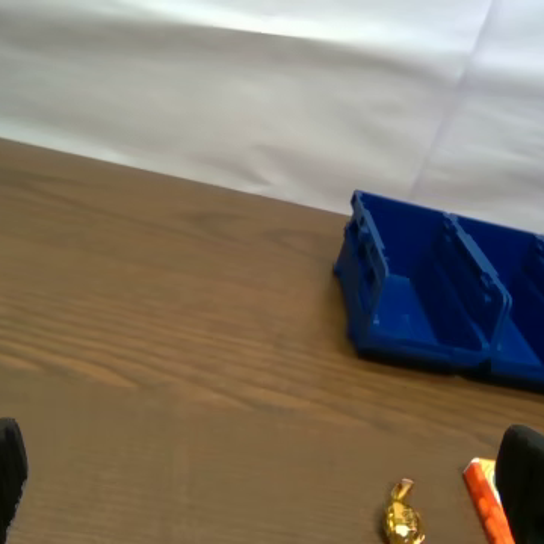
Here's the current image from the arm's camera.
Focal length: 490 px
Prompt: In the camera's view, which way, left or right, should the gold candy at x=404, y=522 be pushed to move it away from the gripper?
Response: right

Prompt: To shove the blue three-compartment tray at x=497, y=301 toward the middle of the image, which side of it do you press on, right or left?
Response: right

